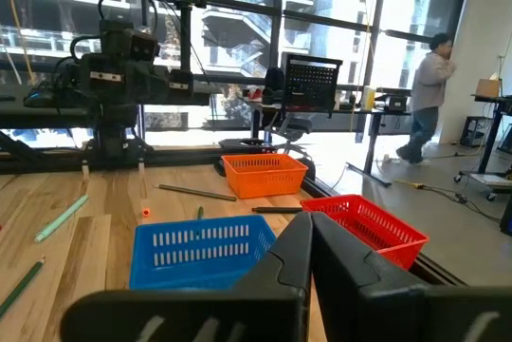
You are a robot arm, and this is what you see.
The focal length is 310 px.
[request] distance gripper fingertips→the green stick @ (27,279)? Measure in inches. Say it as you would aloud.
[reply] fifteen inches
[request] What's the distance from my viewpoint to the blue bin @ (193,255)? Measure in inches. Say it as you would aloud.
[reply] fifteen inches
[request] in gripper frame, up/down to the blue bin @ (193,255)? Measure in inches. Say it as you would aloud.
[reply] seven inches down
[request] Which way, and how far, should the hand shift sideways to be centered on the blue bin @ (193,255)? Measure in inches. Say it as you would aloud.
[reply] five inches left
